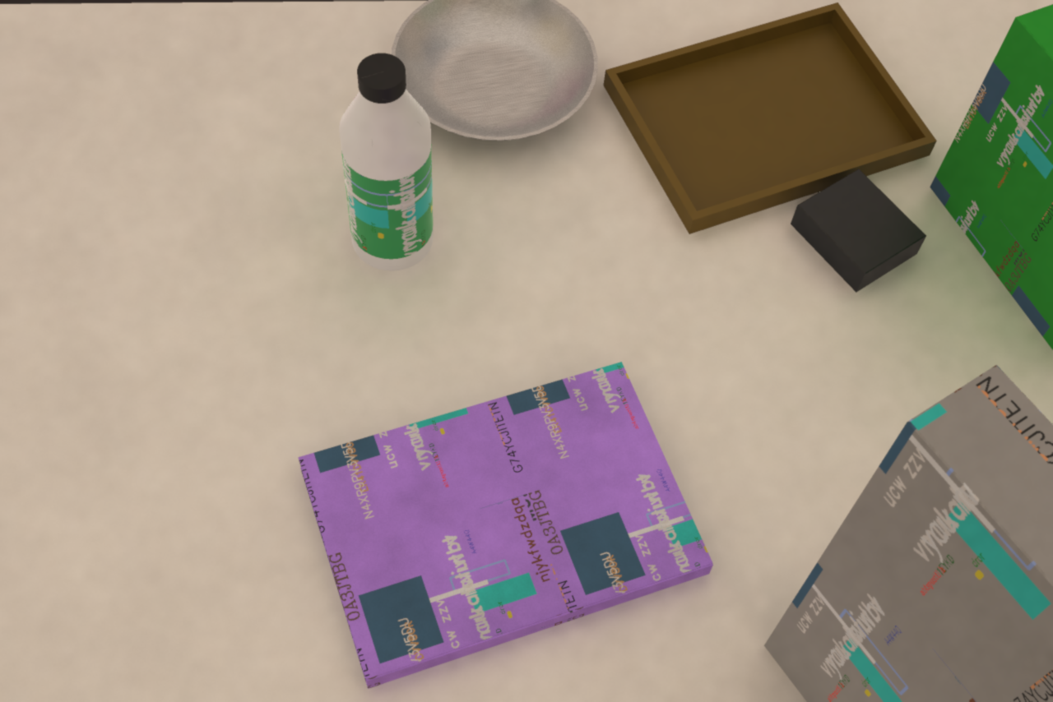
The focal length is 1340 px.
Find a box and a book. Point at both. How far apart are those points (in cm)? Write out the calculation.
Box: pixel (857, 229), depth ≈ 97.6 cm
Book: pixel (499, 521), depth ≈ 85.7 cm
Offset across the image ≈ 32.5 cm
Depth offset = 97.6 − 85.7 = 11.9 cm
Straight-line distance = √(offset across the image² + depth offset²) = √(32.5² + 11.9²) = 34.6 cm
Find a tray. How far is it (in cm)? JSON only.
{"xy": [766, 116], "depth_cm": 105.5}
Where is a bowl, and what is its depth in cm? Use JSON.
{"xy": [497, 65], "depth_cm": 106.7}
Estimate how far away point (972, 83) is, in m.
1.087
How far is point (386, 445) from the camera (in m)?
0.880
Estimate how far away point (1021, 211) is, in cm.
93.8
